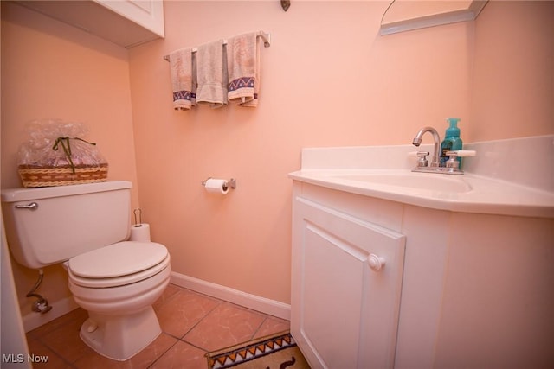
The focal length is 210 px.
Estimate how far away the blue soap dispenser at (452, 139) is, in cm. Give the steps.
Edge pixels: (447, 118), (444, 166)
Real size ≈ 19.2 cm
Size in the image = √((447 - 444)² + (166 - 118)²) = 48 px
Distance from the camera = focal length × real size / size in the image = 210 × 19.2 / 48 = 84.0 cm
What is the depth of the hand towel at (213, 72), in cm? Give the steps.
Edge pixels: (213, 41), (213, 105)
Real size ≈ 35.0 cm
Size in the image = 105 - 41 = 64 px
Distance from the camera = focal length × real size / size in the image = 210 × 35.0 / 64 = 114.8 cm
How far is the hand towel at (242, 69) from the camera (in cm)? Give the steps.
Edge pixels: (242, 34), (242, 104)
Real size ≈ 35.1 cm
Size in the image = 104 - 34 = 70 px
Distance from the camera = focal length × real size / size in the image = 210 × 35.1 / 70 = 105.3 cm
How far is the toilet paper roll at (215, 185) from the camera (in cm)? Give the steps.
Edge pixels: (203, 183), (228, 187)
Real size ≈ 15.0 cm
Size in the image = √((228 - 203)² + (187 - 183)²) = 25 px
Distance from the camera = focal length × real size / size in the image = 210 × 15.0 / 25 = 126.0 cm
